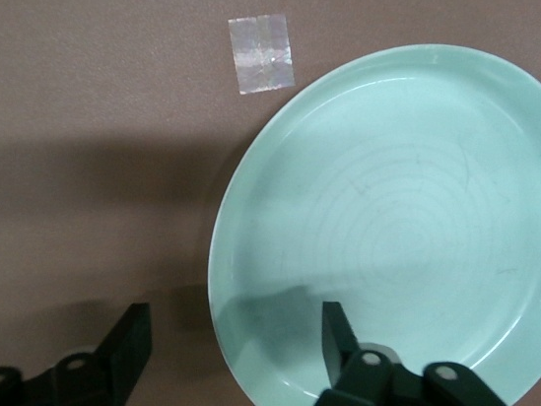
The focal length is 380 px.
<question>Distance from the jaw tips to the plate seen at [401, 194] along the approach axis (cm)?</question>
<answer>1.1</answer>
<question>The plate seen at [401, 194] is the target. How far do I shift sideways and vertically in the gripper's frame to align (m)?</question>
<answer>right: 0.074, up: 0.052</answer>
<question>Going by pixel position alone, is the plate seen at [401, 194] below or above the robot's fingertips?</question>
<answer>above</answer>
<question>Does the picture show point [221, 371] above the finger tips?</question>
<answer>no</answer>
